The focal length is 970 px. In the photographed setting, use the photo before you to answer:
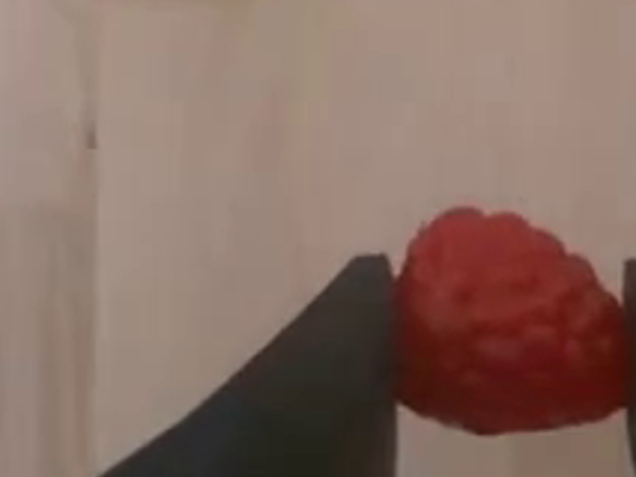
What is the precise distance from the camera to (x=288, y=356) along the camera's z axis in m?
0.079

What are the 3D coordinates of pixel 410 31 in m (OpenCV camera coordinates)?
(0.022, -0.049, 0.228)

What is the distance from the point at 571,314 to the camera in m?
0.099

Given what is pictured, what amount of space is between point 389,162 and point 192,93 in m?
0.052

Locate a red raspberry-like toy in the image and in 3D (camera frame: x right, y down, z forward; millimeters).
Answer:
(509,320), at (20, 8, 99)

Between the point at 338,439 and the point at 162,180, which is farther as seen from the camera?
the point at 162,180

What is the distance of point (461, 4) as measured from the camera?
22.6 centimetres

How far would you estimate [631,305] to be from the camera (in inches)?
3.89

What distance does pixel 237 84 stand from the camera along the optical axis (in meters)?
0.238

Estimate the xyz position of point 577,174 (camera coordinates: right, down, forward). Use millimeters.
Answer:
(59, -15, 215)

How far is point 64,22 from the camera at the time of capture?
25.2cm

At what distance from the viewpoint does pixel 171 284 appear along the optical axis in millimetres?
237

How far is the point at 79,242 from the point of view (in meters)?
0.244

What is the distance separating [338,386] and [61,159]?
0.188 meters

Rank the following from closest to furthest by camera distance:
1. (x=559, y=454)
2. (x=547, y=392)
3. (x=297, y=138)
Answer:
(x=547, y=392)
(x=559, y=454)
(x=297, y=138)

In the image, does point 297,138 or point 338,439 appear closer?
point 338,439

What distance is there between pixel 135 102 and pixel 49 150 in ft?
0.082

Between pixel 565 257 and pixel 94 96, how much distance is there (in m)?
0.169
